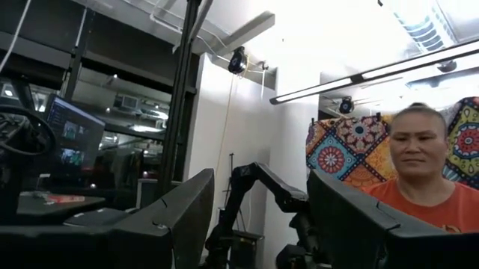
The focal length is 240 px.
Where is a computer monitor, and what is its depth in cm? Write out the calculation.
Position in the image: (77, 128)
Edges: (58, 176), (77, 108)
Span in the image = √((77 - 58)² + (176 - 108)²) = 71 px
Physical span ≈ 36.9 cm
Depth = focal length · physical span / span in the image = 240 · 36.9 / 71 = 124.7 cm
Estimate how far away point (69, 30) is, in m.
2.997
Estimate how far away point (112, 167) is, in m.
3.469
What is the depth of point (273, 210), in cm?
341.8
